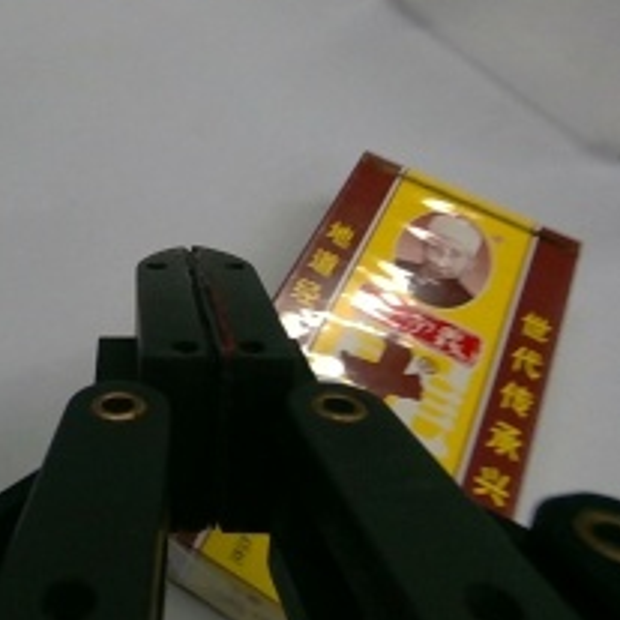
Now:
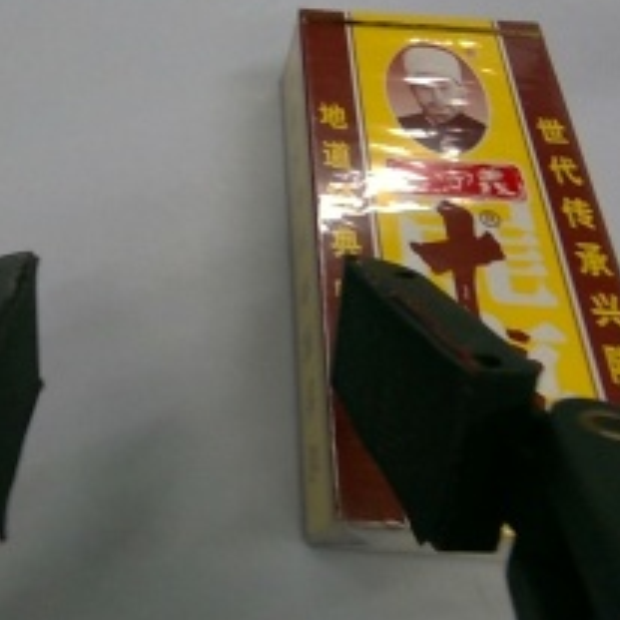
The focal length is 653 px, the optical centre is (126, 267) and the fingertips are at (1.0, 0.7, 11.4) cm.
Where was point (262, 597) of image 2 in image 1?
out of view
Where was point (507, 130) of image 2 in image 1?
[492, 308]
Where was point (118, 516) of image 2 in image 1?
out of view
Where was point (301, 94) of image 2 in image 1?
[325, 210]
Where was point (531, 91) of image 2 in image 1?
[536, 290]
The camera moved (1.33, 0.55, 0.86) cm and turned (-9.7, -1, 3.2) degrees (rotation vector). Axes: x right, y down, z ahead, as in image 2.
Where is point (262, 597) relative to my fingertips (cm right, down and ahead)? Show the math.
In image 1: out of view, so can't triangulate
Estimated depth ≈ 12.0 cm
Right of the camera = (x - centre x) × depth / focal length = (262 - 126) × 12.0 / 653 = 2.5 cm
Down from the camera = (y - centre y) × depth / focal length = (597 - 267) × 12.0 / 653 = 6.1 cm
From the fingertips = (right, down, depth) - fingertips = (2.5, 6.1, 12.0) - (1.0, 0.7, 11.4) = (1.5, 5.4, 0.6) cm
Between the fingers? no
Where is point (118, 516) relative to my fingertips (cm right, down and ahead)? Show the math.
In image 1: out of view, so can't triangulate
Estimated depth ≈ 12.7 cm
Right of the camera = (x - centre x) × depth / focal length = (118 - 126) × 12.7 / 653 = -0.2 cm
Down from the camera = (y - centre y) × depth / focal length = (516 - 267) × 12.7 / 653 = 4.8 cm
From the fingertips = (right, down, depth) - fingertips = (-0.2, 4.8, 12.7) - (1.0, 0.7, 11.4) = (-1.2, 4.1, 1.3) cm
Between the fingers? no
